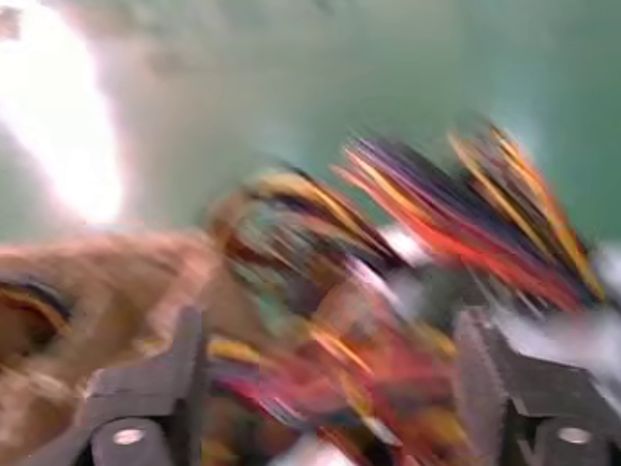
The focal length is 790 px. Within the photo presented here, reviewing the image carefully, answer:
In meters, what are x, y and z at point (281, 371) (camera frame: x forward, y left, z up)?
(0.308, 0.012, -0.055)

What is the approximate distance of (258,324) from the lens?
0.490m

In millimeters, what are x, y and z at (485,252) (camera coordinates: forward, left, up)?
(377, -82, -10)

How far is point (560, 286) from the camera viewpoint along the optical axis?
372mm

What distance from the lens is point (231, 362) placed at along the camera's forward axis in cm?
32.0

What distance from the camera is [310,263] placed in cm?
45.9

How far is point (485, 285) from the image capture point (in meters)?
0.392

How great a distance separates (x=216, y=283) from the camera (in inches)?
18.00

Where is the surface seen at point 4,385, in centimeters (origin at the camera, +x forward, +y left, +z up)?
(45.2, 18.2, -9.1)

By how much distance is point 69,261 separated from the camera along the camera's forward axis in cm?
51.3

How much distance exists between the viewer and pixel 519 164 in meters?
0.382

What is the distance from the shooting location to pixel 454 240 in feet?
1.254
